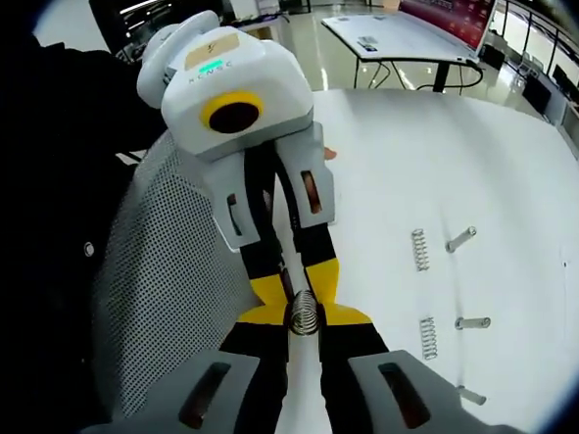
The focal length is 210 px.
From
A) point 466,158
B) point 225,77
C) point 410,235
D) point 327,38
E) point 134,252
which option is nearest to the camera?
point 225,77

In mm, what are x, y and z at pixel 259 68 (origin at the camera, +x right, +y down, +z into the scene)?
(-11, -52, 59)

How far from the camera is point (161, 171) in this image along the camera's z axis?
171 mm

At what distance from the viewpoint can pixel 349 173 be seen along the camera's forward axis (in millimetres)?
291

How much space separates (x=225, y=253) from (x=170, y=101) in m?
0.211

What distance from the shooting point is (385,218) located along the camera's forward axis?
248 millimetres

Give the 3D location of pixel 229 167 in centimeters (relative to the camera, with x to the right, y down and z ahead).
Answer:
(-3.7, -3.1, 12.3)

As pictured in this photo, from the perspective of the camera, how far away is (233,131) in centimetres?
8.6

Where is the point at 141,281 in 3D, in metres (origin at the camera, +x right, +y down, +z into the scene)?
(-0.134, 0.059, 0.145)

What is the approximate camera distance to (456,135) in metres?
0.287

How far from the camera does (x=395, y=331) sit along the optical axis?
0.184 meters

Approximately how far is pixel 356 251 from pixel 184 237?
19.5 centimetres

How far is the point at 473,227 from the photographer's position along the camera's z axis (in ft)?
0.521

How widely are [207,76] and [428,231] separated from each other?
278 millimetres

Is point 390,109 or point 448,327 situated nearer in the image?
point 448,327

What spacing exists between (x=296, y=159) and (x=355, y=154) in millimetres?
221

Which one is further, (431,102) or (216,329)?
(431,102)

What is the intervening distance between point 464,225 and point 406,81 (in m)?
2.037

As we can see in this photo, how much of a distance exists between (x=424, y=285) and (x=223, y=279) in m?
0.242

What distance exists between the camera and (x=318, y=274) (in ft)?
0.399

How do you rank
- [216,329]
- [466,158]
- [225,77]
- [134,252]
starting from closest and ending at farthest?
[225,77], [134,252], [216,329], [466,158]

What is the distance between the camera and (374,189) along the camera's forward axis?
27.1 centimetres

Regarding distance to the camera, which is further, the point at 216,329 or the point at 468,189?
the point at 468,189
